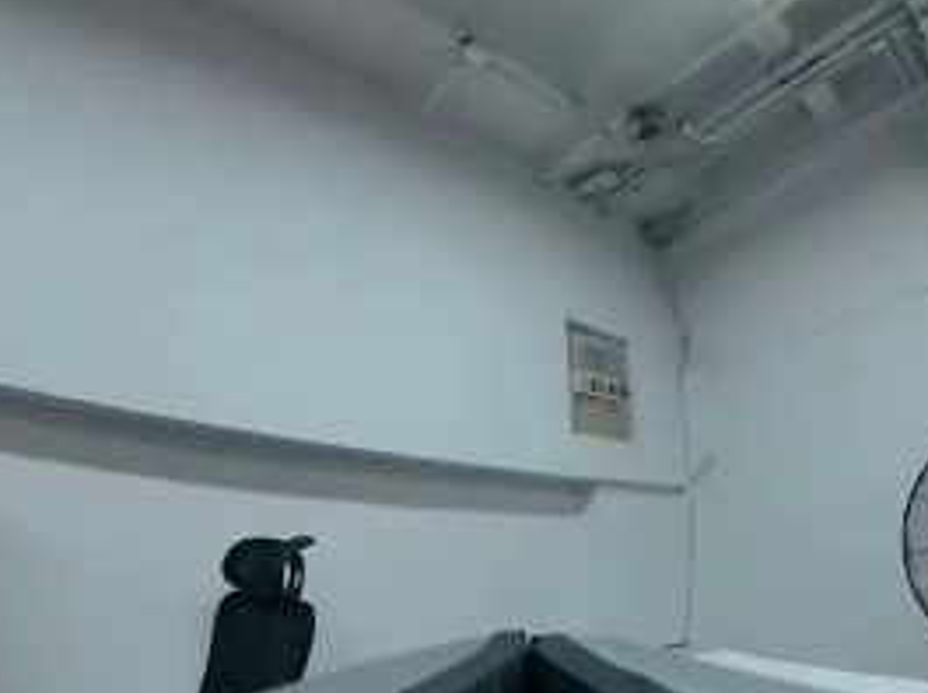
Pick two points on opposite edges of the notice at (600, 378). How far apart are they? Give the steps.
Physical size ≈ 55.3 cm
Edge pixels: (600, 330), (600, 439)
Size in pixels = 439 - 330 = 109 px
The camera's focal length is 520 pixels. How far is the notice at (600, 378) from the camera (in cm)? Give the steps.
Depth = focal length × physical size / size in pixels = 520 × 55.3 / 109 = 263.8 cm
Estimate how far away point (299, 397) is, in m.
1.574
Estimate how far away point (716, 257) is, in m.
2.965
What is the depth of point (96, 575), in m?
1.161
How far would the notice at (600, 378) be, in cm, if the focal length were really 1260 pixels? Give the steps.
Depth = focal length × physical size / size in pixels = 1260 × 55.3 / 109 = 639.2 cm
